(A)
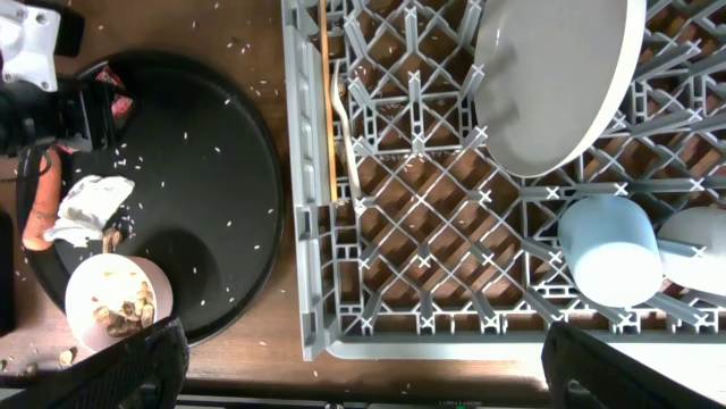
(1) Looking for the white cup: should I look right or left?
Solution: right
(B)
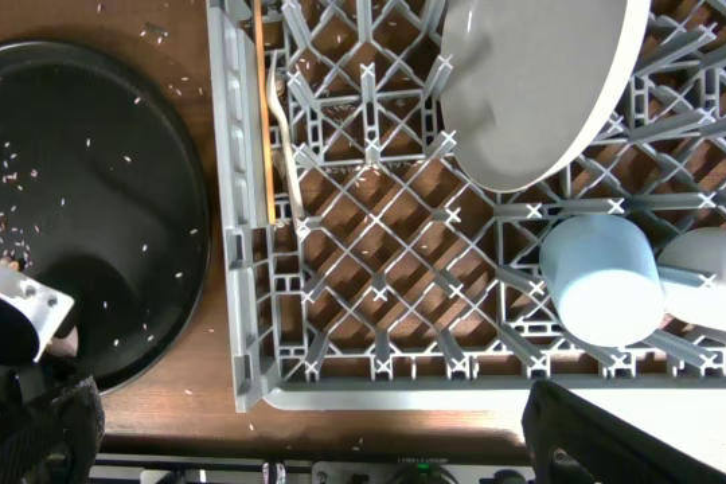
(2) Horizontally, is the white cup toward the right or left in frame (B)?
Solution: right
